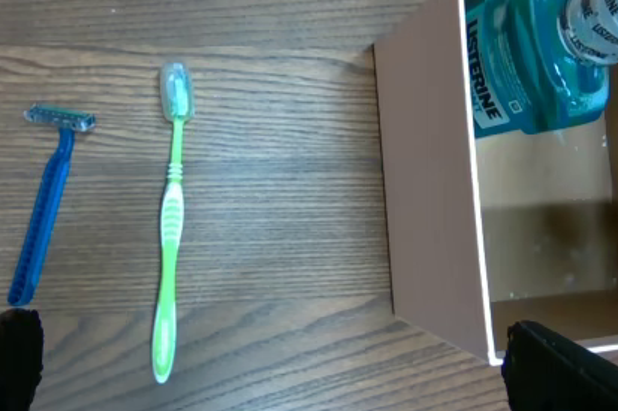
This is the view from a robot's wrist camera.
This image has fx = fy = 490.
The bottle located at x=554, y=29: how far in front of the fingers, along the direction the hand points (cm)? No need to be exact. Close to 13 centimeters.
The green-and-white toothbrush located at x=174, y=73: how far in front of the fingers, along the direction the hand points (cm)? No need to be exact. Close to 21 centimeters.
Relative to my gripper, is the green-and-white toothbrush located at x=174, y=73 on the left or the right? I'm going with left.
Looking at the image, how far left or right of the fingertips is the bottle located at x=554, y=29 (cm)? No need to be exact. Around 11 centimeters to the right.
